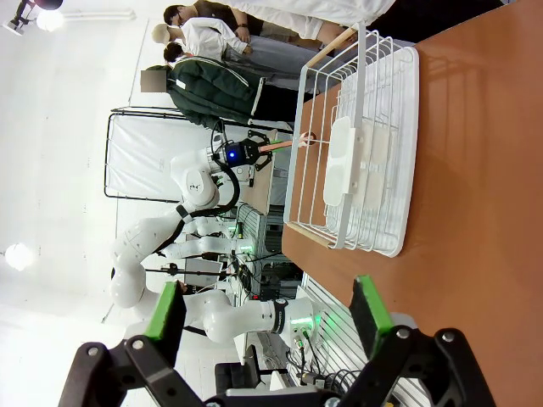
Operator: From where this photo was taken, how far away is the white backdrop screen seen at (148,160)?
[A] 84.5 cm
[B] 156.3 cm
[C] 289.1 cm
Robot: C
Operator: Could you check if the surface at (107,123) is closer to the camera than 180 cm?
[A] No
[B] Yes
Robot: A
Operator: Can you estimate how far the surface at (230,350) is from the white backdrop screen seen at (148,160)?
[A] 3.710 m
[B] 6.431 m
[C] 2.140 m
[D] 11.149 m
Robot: C
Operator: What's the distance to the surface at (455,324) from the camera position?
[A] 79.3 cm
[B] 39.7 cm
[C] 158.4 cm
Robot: B
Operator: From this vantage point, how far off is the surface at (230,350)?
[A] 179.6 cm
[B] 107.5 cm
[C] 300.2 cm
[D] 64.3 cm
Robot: C
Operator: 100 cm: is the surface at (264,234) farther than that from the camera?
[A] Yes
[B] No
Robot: A
